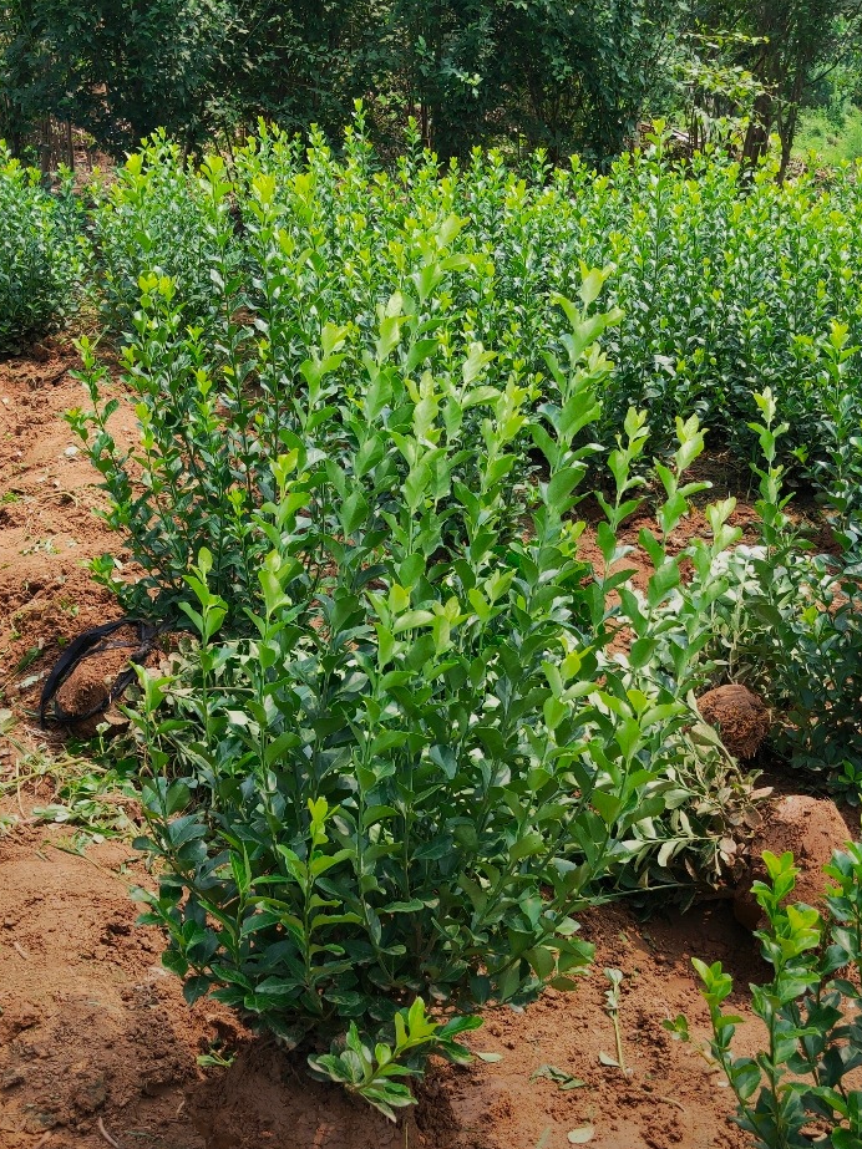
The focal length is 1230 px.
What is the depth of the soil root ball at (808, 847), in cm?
296.9
